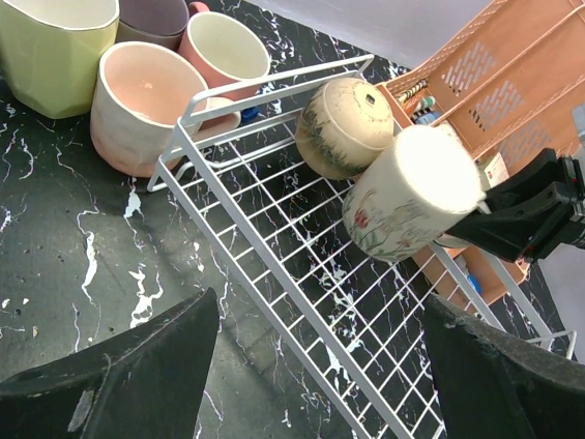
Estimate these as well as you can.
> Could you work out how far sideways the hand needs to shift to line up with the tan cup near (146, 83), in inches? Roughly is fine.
left 6 inches
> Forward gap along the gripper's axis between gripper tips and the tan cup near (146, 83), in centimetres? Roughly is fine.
26 centimetres
